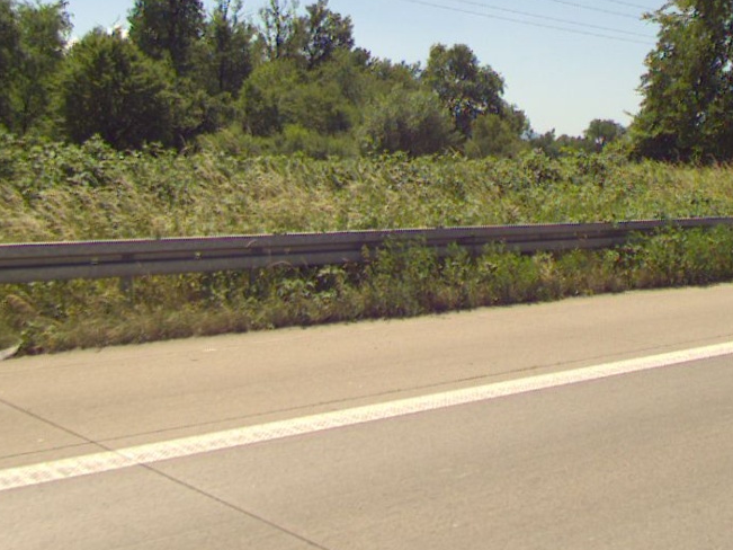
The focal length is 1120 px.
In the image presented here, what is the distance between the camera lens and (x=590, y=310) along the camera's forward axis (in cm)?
1083

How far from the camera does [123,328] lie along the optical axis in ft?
29.8

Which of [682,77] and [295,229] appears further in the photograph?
[682,77]

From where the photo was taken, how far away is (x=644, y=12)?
55.3 meters

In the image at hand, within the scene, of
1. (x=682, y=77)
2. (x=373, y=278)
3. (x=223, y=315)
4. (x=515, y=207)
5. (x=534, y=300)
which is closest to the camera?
(x=223, y=315)

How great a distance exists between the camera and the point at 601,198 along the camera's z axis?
15.8 meters

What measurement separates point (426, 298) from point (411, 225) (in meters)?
0.79

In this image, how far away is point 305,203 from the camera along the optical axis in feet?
44.0

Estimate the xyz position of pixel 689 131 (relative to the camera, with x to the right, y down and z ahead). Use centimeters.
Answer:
(1404, -603, 4802)

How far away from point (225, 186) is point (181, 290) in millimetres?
3694

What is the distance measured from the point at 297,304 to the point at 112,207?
3025mm

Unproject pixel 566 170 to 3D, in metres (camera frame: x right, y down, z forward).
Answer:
(3.32, -1.67, 18.40)

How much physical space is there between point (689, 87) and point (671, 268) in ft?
119

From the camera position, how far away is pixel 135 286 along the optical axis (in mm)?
9760

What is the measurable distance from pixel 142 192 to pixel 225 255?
9.13 feet

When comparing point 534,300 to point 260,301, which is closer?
point 260,301

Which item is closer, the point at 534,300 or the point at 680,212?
the point at 534,300

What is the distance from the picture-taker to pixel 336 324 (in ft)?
31.9

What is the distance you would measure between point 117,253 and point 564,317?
4044 millimetres

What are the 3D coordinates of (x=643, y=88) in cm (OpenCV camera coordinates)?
(1438, -930, 5707)

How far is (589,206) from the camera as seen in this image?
14.4 meters

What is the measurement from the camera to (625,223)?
45.7ft

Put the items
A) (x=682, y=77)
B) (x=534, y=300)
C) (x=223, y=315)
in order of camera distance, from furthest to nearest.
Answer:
1. (x=682, y=77)
2. (x=534, y=300)
3. (x=223, y=315)
